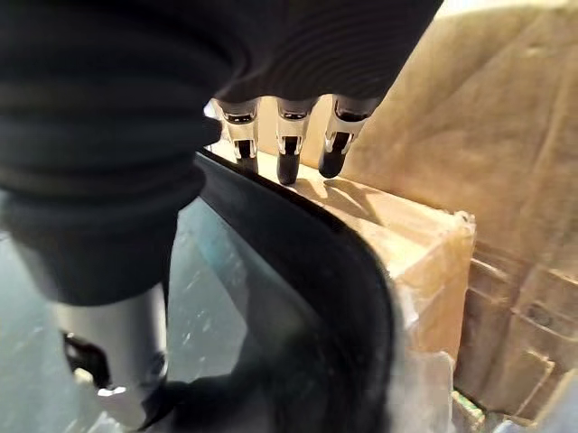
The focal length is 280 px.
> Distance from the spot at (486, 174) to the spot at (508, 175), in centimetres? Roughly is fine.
1
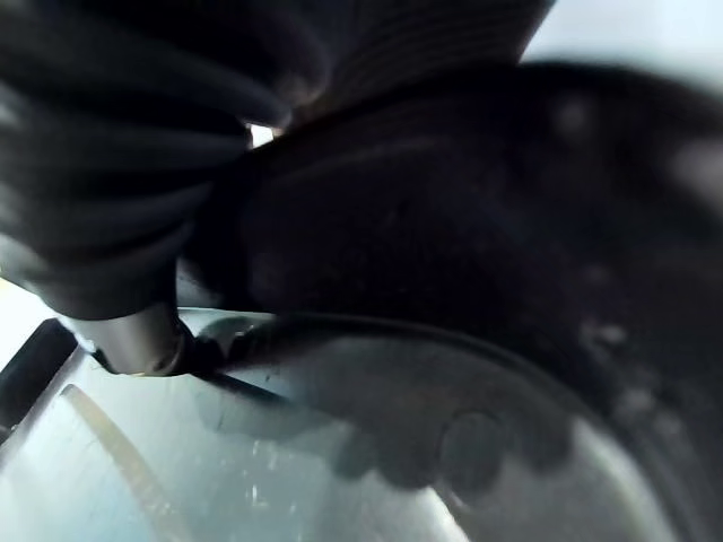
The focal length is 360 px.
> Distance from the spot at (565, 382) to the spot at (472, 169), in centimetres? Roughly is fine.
5
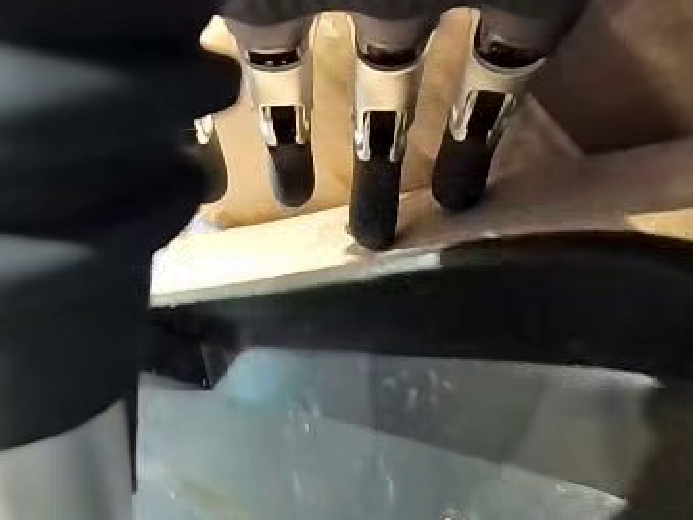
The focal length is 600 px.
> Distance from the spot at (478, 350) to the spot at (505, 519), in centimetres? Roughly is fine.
4
